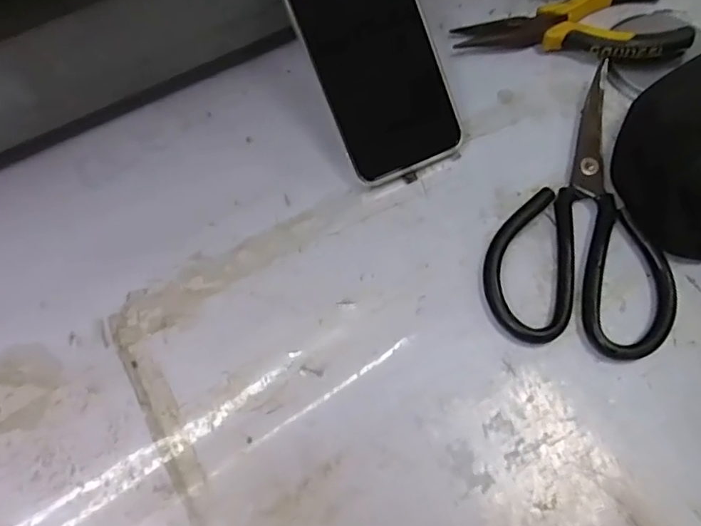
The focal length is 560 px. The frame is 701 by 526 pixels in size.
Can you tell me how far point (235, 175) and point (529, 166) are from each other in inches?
7.51

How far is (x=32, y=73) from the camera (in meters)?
0.319

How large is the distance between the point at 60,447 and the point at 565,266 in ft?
0.963

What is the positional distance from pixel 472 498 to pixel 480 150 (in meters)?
0.209

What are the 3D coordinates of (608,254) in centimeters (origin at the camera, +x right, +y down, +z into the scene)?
(15.8, -0.5, 33.7)

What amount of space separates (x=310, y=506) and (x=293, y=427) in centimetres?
3.9

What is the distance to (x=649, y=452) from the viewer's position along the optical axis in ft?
0.941

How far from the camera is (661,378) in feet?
0.984

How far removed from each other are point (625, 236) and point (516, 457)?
147 mm

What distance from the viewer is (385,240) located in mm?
342

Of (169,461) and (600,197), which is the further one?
(600,197)

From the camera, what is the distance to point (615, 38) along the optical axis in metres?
0.369

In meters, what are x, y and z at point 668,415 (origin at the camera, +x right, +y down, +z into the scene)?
(0.169, 0.081, 0.294)

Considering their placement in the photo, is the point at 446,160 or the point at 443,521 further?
the point at 446,160

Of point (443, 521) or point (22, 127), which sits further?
point (22, 127)

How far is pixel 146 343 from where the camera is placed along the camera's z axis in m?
0.327

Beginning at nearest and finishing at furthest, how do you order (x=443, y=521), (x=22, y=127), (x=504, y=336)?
1. (x=443, y=521)
2. (x=504, y=336)
3. (x=22, y=127)

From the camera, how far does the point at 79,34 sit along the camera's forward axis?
31.4 centimetres

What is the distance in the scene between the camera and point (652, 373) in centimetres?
30.0

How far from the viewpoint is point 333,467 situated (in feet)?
0.967

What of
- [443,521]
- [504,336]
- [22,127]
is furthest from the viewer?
[22,127]

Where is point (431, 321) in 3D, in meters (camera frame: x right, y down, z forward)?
(0.047, 0.033, 0.321)

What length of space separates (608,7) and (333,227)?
271 millimetres
